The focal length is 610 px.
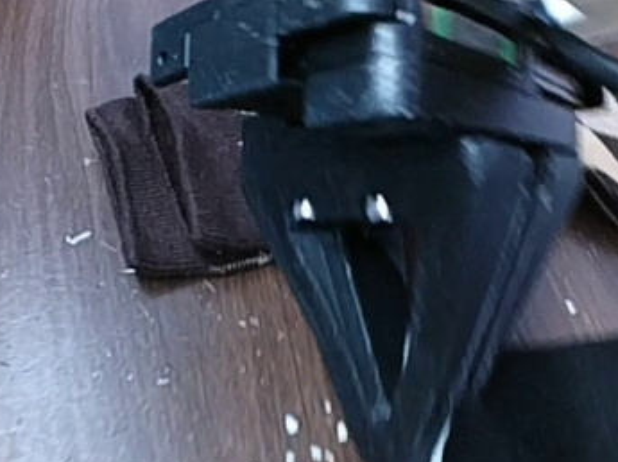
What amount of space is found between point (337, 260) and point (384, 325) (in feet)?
0.062

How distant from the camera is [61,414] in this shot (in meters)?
0.145

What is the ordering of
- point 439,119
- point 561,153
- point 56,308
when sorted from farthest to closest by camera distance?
point 56,308, point 561,153, point 439,119

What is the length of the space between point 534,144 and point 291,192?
53 mm

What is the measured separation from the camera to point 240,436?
5.81 inches

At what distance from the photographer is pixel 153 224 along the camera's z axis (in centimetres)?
17.6

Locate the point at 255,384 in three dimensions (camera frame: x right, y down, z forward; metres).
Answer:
(-0.014, 0.040, 0.157)

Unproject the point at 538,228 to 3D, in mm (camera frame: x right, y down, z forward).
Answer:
(47, -1, 119)

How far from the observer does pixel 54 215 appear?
183 millimetres

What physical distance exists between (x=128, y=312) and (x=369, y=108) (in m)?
0.108

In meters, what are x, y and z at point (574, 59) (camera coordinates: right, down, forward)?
(0.050, -0.033, 0.105)

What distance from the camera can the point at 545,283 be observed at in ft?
0.602

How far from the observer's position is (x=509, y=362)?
0.163 metres

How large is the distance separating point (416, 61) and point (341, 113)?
0.044ft

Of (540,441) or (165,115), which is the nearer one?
(540,441)

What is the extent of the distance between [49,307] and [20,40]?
13.7cm

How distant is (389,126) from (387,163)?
22 mm

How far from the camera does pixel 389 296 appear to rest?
5.59 inches

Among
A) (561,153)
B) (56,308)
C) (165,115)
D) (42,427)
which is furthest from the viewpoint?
(165,115)

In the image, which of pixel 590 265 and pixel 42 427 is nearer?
pixel 42 427

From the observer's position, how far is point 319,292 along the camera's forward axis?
0.135m

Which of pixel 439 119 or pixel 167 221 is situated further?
pixel 167 221

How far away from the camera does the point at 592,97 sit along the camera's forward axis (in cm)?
14.4
